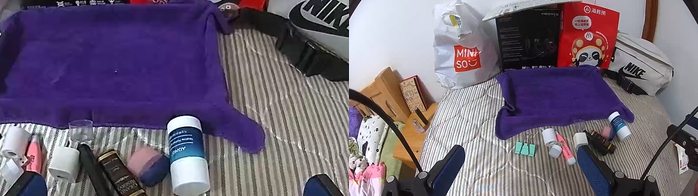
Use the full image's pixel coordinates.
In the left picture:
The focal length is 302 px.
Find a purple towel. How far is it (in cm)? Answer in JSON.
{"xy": [106, 69], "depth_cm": 40.2}
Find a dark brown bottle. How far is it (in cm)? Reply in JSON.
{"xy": [126, 182], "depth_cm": 28.4}
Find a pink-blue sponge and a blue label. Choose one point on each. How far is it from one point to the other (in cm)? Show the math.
Pink-blue sponge: pixel (149, 165), depth: about 28.8 cm
Blue label: pixel (186, 150), depth: about 28.1 cm
Offset across the image: about 4.0 cm
Depth offset = 28.8 - 28.1 = 0.7 cm
Distance = sqrt(offset across the image^2 + depth offset^2) = sqrt(4.0^2 + 0.7^2) = 4.1 cm
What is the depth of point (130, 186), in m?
0.280
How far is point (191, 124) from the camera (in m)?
0.302
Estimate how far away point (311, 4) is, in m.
0.404
